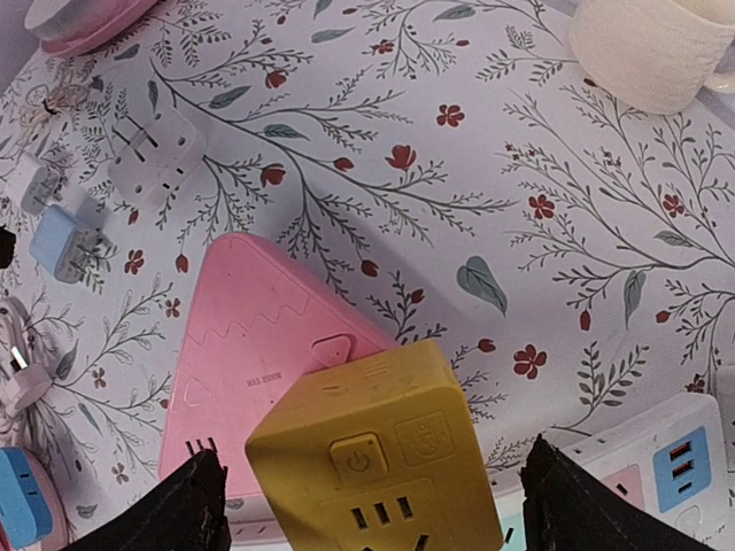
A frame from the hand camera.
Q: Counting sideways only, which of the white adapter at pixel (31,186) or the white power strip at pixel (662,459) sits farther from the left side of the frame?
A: the white power strip
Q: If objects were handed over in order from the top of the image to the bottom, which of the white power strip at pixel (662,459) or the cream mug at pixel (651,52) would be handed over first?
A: the cream mug
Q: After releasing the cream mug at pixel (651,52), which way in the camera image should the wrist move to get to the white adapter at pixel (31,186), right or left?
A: left
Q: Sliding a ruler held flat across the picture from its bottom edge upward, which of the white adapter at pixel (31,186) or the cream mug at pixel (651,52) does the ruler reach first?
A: the white adapter
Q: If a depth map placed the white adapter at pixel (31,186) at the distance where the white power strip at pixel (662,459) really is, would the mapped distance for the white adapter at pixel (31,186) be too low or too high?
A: too low
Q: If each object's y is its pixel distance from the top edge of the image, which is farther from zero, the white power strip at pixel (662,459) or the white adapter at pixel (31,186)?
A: the white power strip
